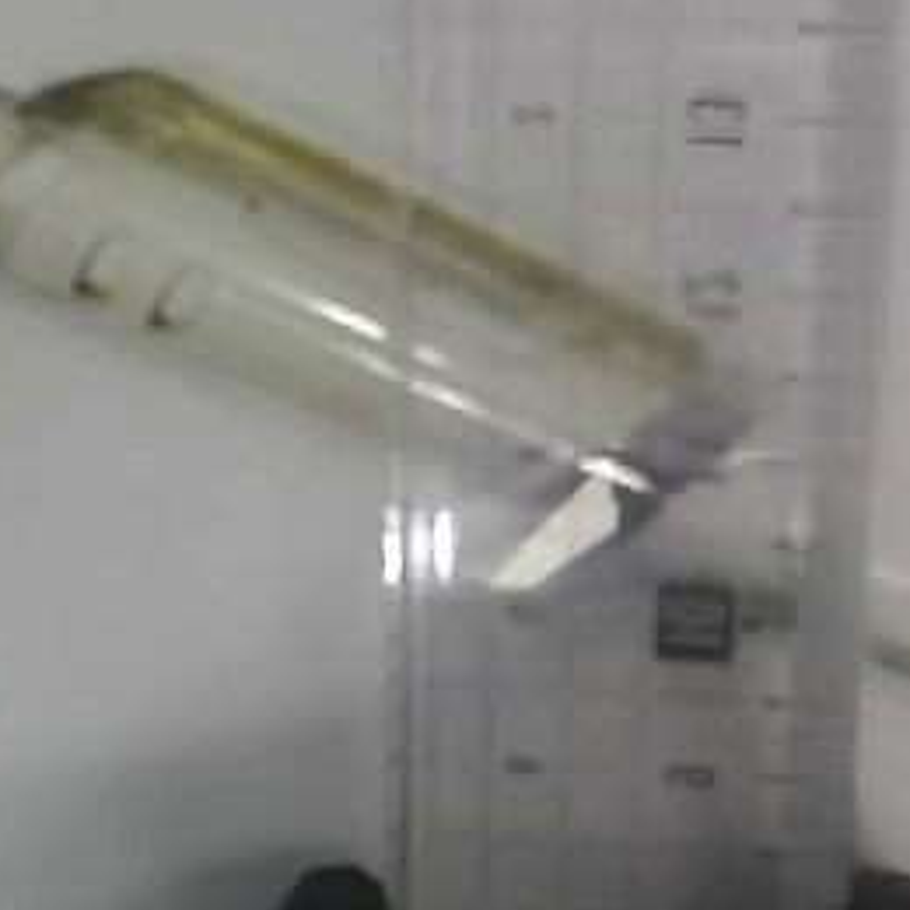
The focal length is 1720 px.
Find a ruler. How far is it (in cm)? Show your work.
Position in the image: (649, 43)
Edge pixels: (398, 589), (859, 614)
Size in the image = sqrt((859 - 398)^2 + (614 - 589)^2) = 462 px
Actual size ≈ 3.1 cm
Depth = focal length * actual size / size in the image = 1720 * 3.1 / 462 = 11.5 cm
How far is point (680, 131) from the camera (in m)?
0.108
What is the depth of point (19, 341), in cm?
11.8
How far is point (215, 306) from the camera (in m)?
0.109
